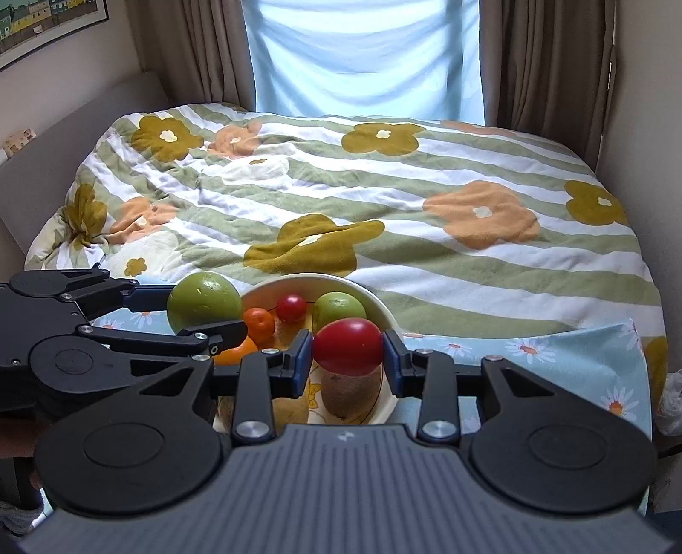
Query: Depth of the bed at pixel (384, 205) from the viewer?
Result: About 30.2 inches.
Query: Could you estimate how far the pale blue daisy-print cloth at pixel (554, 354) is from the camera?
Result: About 10.9 inches.
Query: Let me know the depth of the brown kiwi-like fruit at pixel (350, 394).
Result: About 9.4 inches.
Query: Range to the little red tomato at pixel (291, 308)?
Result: About 12.5 inches.
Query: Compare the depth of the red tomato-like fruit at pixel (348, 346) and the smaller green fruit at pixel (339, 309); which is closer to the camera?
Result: The red tomato-like fruit.
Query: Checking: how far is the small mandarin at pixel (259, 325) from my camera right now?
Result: About 11.7 inches.
